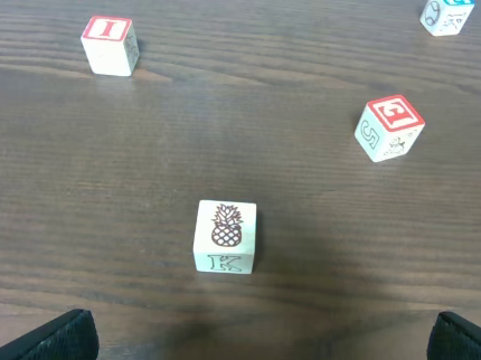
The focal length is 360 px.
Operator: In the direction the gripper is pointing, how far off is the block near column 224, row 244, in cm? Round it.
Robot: I'd say 8 cm.
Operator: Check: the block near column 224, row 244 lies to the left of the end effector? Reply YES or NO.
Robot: YES
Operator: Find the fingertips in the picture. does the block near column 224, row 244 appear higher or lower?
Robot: The block near column 224, row 244 is higher in the picture.
